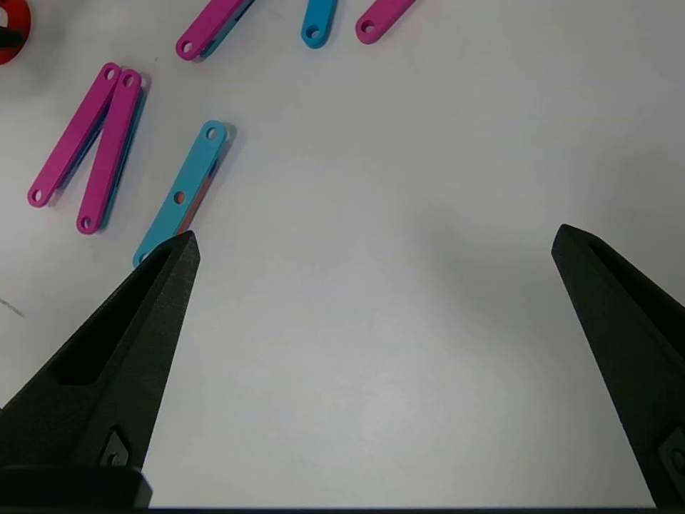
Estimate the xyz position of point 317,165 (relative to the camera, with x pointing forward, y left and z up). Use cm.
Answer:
(30.9, 1.6, 6.0)

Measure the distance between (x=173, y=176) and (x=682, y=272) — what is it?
324 millimetres

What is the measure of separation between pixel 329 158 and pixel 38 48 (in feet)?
0.968

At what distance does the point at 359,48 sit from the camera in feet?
1.023

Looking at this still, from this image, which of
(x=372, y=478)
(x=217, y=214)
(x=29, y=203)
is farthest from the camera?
(x=29, y=203)

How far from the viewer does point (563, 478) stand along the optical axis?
9.53 inches

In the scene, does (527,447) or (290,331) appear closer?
(527,447)

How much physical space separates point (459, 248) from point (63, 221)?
306 millimetres

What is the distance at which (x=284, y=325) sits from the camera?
0.983ft

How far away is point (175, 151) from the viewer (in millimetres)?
344

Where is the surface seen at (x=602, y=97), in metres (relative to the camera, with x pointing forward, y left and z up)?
(0.264, -0.148, 0.091)

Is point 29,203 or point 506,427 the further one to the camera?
point 29,203

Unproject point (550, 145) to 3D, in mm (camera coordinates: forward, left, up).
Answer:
(269, -120, 64)

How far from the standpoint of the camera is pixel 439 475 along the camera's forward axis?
260 millimetres

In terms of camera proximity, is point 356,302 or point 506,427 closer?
point 506,427

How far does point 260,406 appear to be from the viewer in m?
0.297

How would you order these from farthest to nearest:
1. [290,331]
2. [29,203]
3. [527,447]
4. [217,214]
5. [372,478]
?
[29,203]
[217,214]
[290,331]
[372,478]
[527,447]

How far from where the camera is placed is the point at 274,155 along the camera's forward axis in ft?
1.047

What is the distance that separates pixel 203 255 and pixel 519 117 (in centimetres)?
22.4

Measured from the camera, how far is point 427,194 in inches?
11.22

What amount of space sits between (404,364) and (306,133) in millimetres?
164

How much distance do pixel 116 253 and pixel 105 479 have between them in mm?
317

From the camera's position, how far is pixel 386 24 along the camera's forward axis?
0.986 ft
